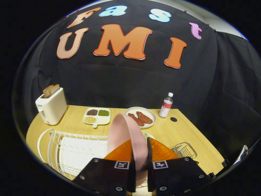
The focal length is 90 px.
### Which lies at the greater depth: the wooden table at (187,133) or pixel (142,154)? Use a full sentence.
Of the wooden table at (187,133) and pixel (142,154), the more distant from the viewpoint is the wooden table at (187,133).

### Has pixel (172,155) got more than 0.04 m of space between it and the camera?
yep

